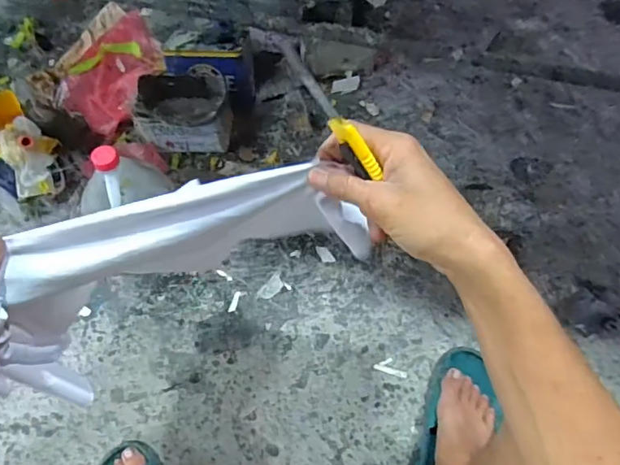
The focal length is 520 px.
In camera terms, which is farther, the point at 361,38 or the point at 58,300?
the point at 361,38

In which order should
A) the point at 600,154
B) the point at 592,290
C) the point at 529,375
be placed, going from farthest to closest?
the point at 600,154
the point at 592,290
the point at 529,375

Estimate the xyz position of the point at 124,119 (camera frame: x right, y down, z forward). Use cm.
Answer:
(-37.5, -22.9, 104.7)

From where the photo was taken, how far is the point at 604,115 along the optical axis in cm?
110.8

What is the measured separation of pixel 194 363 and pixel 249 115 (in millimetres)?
508

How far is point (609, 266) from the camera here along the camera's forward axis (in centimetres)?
95.2

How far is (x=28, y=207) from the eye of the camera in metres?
1.00

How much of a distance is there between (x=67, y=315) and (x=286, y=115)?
2.399ft

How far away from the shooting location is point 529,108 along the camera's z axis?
1.10 meters

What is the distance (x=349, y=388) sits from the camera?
2.827ft

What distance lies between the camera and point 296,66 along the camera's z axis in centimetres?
113.4

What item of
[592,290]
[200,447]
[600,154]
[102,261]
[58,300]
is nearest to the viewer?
[102,261]

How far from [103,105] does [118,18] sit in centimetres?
21.6

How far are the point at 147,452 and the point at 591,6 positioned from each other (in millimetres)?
1310

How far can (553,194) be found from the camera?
102.1 centimetres

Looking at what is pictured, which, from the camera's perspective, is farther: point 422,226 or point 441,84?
point 441,84

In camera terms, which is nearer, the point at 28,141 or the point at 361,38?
the point at 28,141

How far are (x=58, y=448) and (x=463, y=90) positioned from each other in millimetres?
1021

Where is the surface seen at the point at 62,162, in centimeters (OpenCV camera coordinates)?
(-49.6, -13.9, 103.5)

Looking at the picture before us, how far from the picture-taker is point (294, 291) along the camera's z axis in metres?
0.94

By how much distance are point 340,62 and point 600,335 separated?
0.71 m

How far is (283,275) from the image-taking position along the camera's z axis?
3.110 ft

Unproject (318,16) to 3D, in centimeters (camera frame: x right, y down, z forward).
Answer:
(1.7, -45.8, 111.4)
